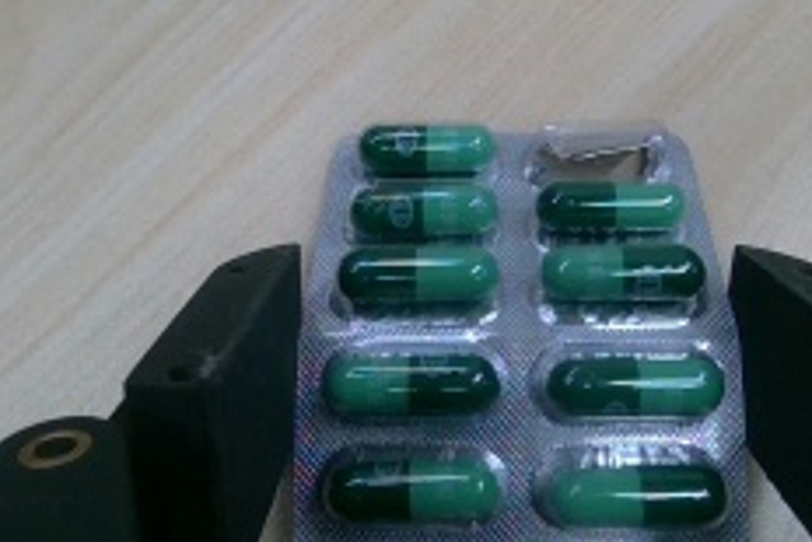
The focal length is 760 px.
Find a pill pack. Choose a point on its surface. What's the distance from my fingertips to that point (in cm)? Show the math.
Where the fingertips would meet: pixel (512, 299), depth ≈ 11.4 cm
Pill pack: pixel (523, 459), depth ≈ 10.1 cm
Ahead = object depth - fingertip depth = 10.1 - 11.4 = -1.3 cm
Right of the fingertips ≈ 0.0 cm
Down from the fingertips ≈ 2.1 cm
Straight-line distance = √(ahead² + right² + down²) = √((-1.3)² + 0.0² + 2.1²) = 2.5 cm
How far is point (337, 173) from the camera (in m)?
0.125
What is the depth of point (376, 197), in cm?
11.7
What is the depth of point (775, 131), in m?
0.128
